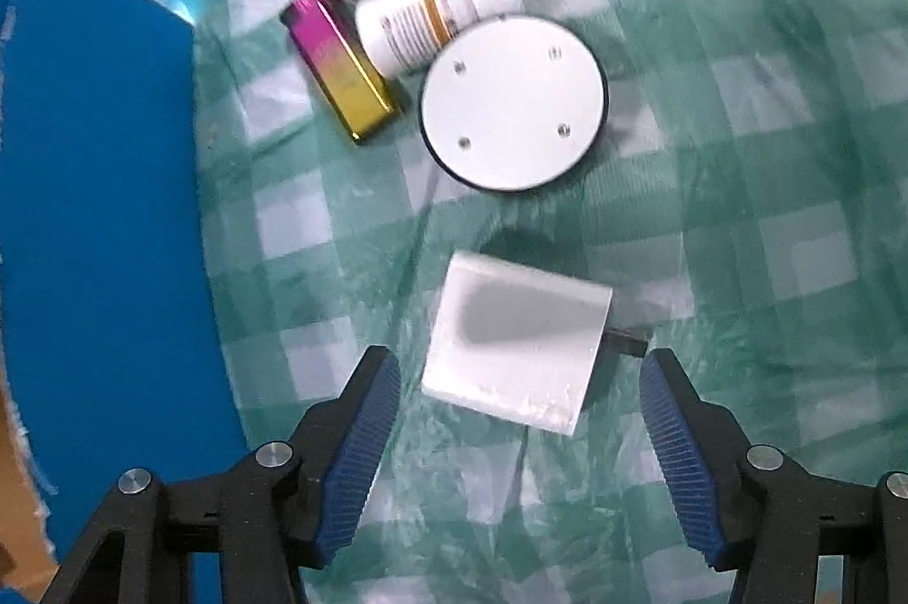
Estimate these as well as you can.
width of the round white disc at (x=514, y=97) in scene (inches) = 2.3
the round white disc at (x=514, y=97) to the white pill bottle at (x=406, y=24) dist (inches) = 1.9
